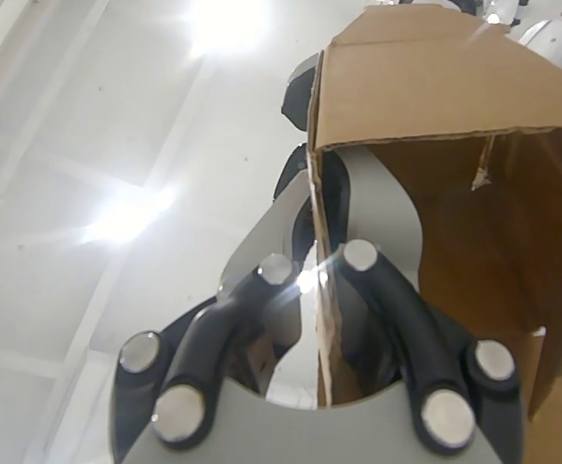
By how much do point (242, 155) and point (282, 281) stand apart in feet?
13.621

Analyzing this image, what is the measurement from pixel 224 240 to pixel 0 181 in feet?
8.159

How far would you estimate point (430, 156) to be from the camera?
16.7 centimetres

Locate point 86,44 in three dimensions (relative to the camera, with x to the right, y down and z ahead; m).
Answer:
(-2.090, -1.994, 3.688)

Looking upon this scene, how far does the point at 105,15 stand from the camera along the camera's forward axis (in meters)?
3.642

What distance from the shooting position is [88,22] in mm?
3607

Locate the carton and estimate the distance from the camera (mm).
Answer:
(495,86), 94 mm

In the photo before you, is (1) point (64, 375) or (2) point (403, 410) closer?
(2) point (403, 410)

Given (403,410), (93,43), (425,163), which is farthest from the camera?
(93,43)

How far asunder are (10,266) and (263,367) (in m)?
4.961

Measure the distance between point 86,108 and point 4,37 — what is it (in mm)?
1109

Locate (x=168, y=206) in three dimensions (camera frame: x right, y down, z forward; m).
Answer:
(-1.213, -0.294, 4.137)

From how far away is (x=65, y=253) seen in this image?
13.581 ft

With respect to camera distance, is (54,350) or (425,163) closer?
(425,163)

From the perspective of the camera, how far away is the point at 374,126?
0.087 m

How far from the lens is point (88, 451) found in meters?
4.584

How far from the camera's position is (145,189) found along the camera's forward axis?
4.077 metres

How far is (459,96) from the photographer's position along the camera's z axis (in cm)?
9.2
